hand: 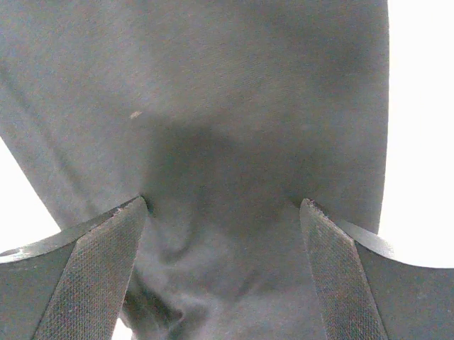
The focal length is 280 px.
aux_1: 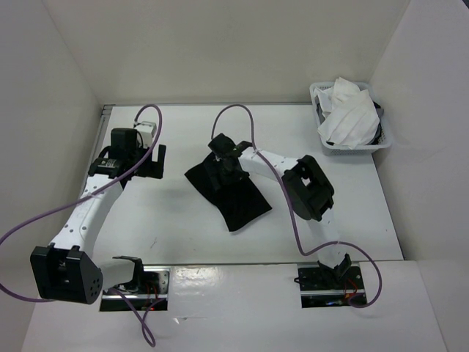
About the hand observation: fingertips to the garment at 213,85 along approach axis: 1 inch
